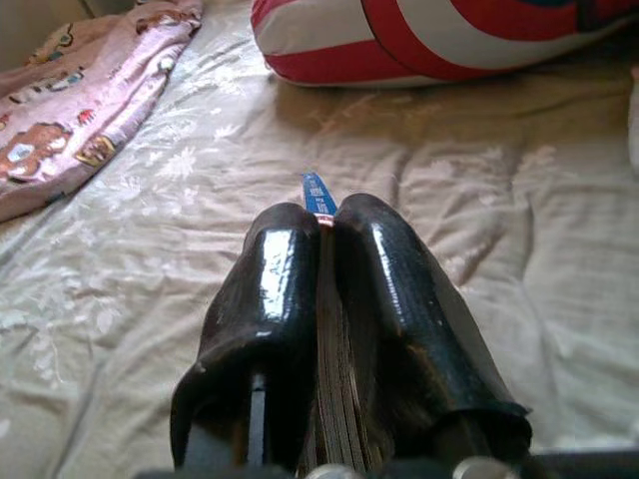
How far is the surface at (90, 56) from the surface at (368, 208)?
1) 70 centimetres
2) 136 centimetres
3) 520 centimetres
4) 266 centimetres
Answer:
2
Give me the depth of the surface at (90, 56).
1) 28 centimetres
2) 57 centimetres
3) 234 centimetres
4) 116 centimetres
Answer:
4
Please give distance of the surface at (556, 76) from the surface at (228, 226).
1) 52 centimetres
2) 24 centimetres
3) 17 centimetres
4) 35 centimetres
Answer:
1
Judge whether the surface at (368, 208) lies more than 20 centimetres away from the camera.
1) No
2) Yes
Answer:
1
